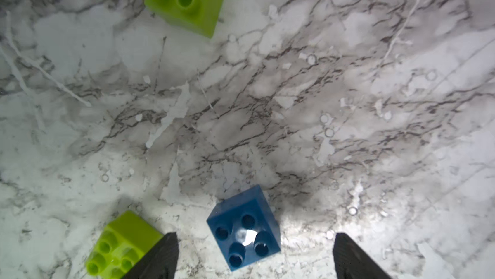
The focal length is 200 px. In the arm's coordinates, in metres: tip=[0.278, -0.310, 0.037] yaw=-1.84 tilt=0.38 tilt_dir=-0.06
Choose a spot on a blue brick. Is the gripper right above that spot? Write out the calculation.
Blue brick: at (243, 227)
Going straight down, the gripper lands at: (253, 236)
Gap right in the image ≈ -0.004 m
Gap up in the image ≈ 0.004 m
Image right, in the arm's axes = (cos(yaw), sin(yaw)) = (cos(-1.84), sin(-1.84)) = (-0.266, -0.964)
Image up, in the arm's axes = (-sin(yaw), cos(yaw)) = (0.964, -0.266)
Move = gap right × image right + gap up × image up = -0.004 × (-0.266, -0.964) + 0.004 × (0.964, -0.266) = (0.005, 0.003) m
New position = tip + move = (0.278, -0.310) + (0.005, 0.003) = (0.283, -0.307) m
Length of the move = √(0.005² + 0.003²) = 0.006 m
Lined up (within 0.02 m)? 0.006 < 0.02, so yes
